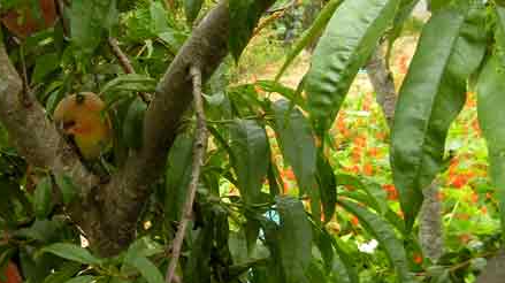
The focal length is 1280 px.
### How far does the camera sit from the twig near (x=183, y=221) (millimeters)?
Its depth is about 960 mm.

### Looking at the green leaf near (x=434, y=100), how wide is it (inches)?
I'd put it at 1.5 in.

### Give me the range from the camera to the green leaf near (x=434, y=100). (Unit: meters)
0.736 m from the camera.

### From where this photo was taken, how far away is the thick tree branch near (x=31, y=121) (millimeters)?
Its depth is about 1177 mm.

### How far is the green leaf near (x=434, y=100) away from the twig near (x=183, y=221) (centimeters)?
Best guess: 26.7 cm.

